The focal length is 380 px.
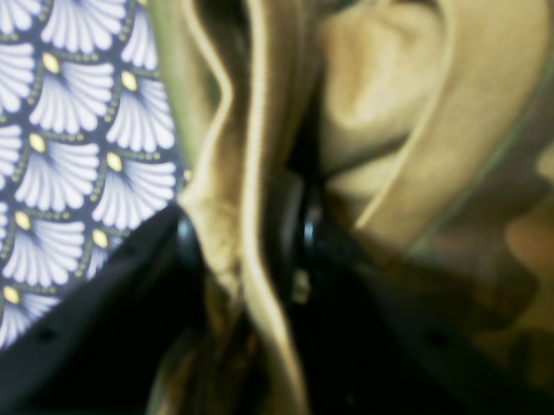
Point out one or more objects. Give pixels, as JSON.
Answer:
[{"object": "T-shirt", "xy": [234, 243]}]

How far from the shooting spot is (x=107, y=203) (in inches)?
4.59

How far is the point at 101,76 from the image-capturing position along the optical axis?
114 mm

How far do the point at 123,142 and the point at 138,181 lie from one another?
0.042ft

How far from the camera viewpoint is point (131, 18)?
113 millimetres

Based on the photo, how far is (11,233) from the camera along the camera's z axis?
11.5 centimetres

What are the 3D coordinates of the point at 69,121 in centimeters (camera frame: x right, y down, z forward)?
(-6.6, -2.7, 11.4)

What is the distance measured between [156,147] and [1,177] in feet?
0.169

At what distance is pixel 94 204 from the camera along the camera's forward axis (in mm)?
116

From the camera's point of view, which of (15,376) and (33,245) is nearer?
(15,376)

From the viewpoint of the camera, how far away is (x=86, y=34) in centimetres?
11.2

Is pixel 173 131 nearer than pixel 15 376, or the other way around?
pixel 15 376

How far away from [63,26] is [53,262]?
7.5cm

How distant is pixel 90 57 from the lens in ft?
0.371

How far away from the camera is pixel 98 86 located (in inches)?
4.49

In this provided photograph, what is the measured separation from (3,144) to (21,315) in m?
0.057

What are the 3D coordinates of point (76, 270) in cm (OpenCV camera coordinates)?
(-6.6, 2.1, 11.7)

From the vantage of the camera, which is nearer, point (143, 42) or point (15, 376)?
point (15, 376)
